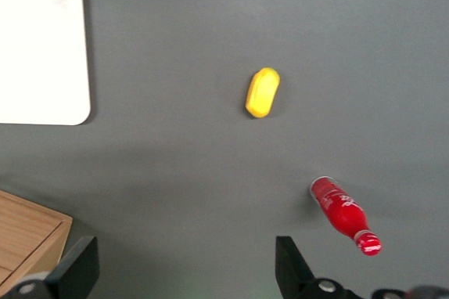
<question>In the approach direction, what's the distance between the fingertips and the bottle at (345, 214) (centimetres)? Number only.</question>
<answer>28.0</answer>
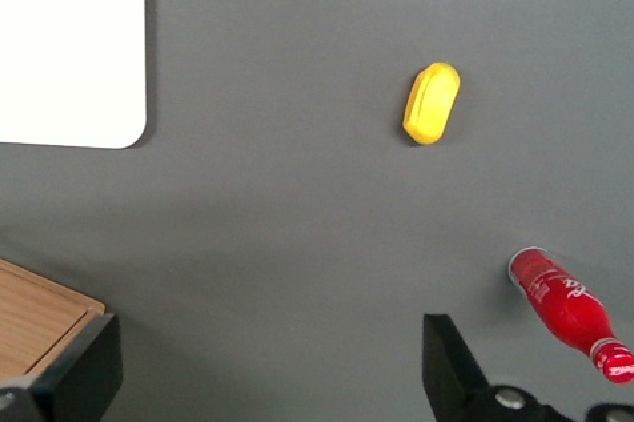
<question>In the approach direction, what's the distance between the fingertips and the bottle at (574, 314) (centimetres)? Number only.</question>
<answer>27.5</answer>
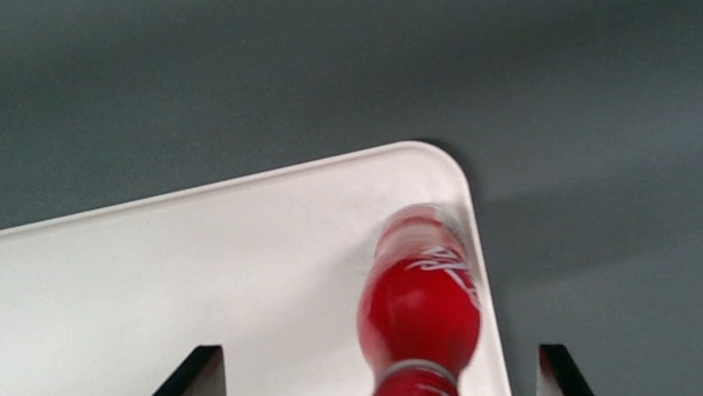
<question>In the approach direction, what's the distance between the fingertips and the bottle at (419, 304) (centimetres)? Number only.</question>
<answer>4.3</answer>
